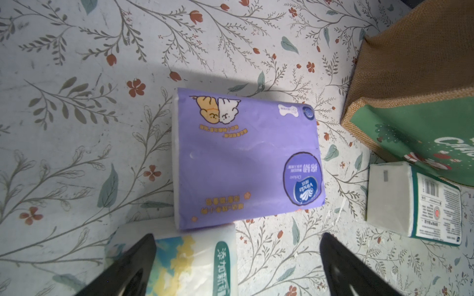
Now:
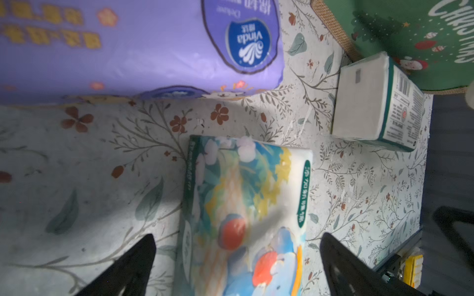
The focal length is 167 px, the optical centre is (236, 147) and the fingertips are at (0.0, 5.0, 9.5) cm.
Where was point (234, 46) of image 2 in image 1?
[297, 194]
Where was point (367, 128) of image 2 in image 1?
[399, 224]
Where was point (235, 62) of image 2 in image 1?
[297, 201]
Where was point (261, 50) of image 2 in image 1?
[312, 192]
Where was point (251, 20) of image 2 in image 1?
[307, 178]
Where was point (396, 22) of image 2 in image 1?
[411, 137]
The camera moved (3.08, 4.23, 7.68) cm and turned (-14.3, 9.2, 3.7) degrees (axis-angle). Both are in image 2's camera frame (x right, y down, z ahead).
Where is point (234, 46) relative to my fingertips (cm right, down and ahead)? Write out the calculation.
Match in image 1: (297, 194)
Lens distortion: small, but non-square pixels can throw off triangulation
Depth by eye ≈ 7.9 cm
Right of the camera ≈ -0.1 cm
Down from the camera ≈ -4.5 cm
From the fingertips = (right, down, depth) - fingertips = (-0.1, -4.5, 7.9) - (0.0, 5.0, 9.5) = (-0.1, -9.5, -1.6) cm
Would closing now pinch that exact spot? no
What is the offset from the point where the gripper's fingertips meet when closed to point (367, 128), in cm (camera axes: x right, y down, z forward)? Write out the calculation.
Match in image 1: (399, 224)
Lens distortion: small, but non-square pixels can throw off triangulation
Depth by eye ≈ 18.9 cm
Right of the camera = (x - centre x) × depth / focal length = (367 - 236) × 18.9 / 167 = 14.8 cm
Down from the camera = (y - centre y) × depth / focal length = (128 - 147) × 18.9 / 167 = -2.2 cm
From the fingertips = (right, down, depth) - fingertips = (14.8, -2.2, 18.9) - (0.0, 5.0, 9.5) = (14.8, -7.2, 9.4) cm
Would closing now pinch that exact spot? no
